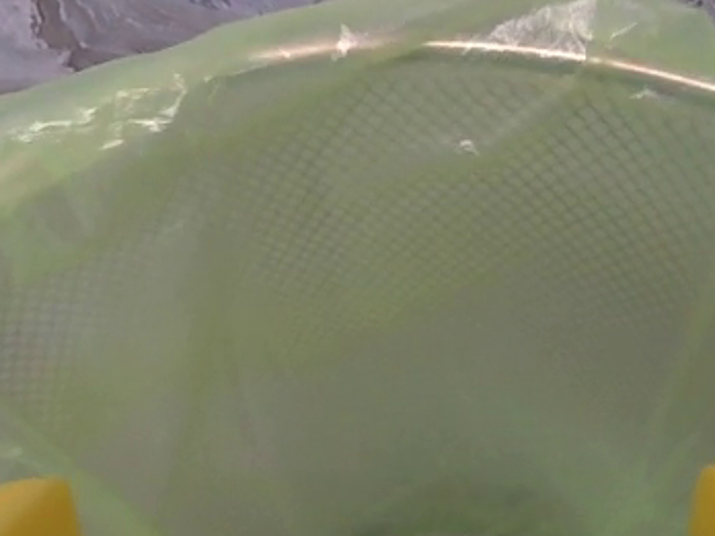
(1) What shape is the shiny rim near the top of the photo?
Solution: It is curved, like part of a circle.
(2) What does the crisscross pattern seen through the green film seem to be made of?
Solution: It looks like a mesh, possibly of metal wire.
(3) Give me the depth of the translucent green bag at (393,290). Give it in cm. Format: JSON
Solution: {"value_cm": 18.5}
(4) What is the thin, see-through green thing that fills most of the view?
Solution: A plastic bag or liner
